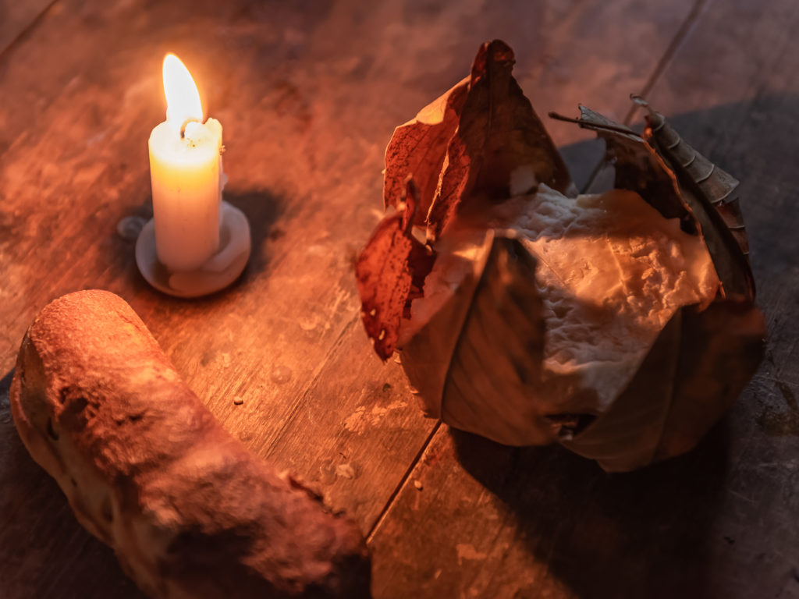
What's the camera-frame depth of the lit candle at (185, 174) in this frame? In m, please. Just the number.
0.374
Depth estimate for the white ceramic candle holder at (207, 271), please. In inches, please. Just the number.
16.1
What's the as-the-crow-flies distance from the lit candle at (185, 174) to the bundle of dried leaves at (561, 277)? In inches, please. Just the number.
4.6
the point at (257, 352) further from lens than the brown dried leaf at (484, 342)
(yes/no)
Yes.
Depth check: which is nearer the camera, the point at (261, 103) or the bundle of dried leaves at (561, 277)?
bundle of dried leaves at (561, 277)
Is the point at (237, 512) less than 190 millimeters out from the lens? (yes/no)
No.
